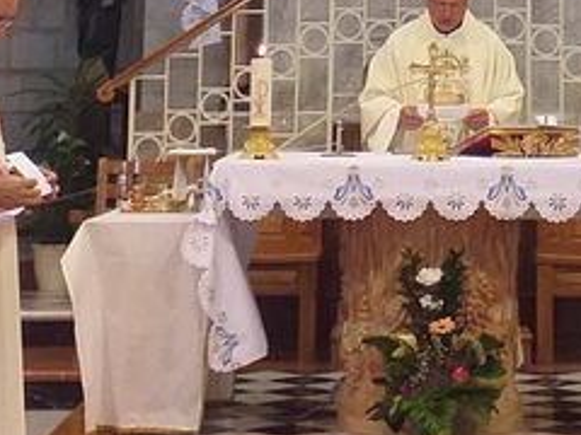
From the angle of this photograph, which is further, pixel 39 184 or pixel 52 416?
pixel 52 416

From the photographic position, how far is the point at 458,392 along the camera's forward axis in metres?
5.28

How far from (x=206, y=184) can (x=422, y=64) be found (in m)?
1.63

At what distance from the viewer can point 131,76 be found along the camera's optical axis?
7583 mm

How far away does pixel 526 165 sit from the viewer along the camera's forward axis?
5253 millimetres

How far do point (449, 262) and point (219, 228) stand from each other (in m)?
0.72

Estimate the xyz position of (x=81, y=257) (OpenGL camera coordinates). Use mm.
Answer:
(-641, -124, -5427)

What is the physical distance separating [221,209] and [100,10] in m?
5.39

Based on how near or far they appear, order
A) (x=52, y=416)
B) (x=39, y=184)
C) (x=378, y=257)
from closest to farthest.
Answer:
(x=39, y=184) → (x=378, y=257) → (x=52, y=416)

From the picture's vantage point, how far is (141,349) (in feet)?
18.2

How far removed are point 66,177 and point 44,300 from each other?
122 cm

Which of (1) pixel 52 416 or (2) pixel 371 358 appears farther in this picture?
(1) pixel 52 416

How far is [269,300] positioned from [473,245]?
2.70 m

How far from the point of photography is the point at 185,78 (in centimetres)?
947

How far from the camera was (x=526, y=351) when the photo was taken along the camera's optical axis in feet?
24.8

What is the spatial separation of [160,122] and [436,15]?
3.32 metres

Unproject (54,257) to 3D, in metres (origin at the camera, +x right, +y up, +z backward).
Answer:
(-1.18, -0.20, -8.84)

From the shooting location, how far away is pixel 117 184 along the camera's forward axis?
7.58 meters

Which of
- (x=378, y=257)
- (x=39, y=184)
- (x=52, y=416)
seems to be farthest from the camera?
(x=52, y=416)

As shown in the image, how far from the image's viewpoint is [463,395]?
5287mm

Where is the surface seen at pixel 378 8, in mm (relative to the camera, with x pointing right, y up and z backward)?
(488, 1137, -9313)

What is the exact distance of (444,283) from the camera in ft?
17.5
